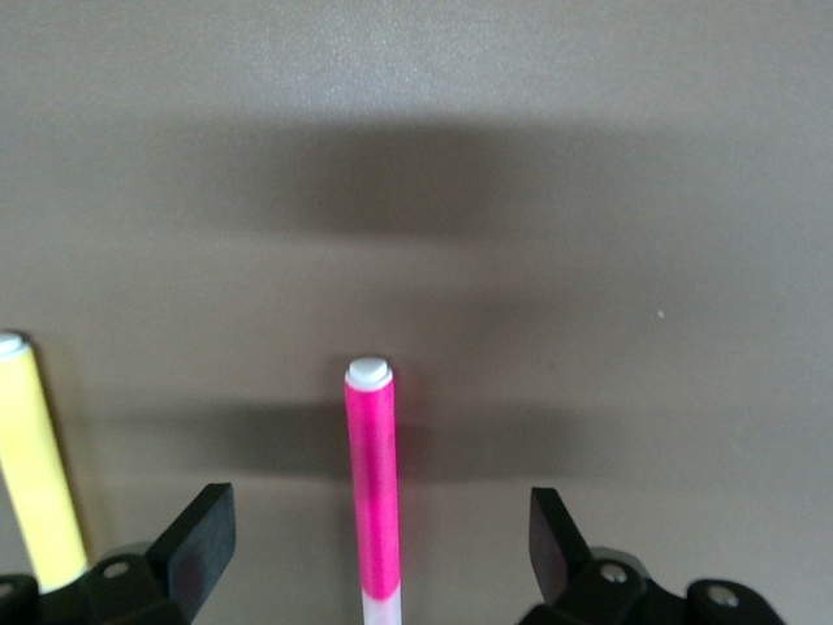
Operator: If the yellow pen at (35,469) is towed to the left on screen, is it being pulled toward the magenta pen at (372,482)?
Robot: No
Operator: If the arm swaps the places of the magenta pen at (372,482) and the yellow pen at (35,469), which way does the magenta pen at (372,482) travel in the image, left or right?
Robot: Left
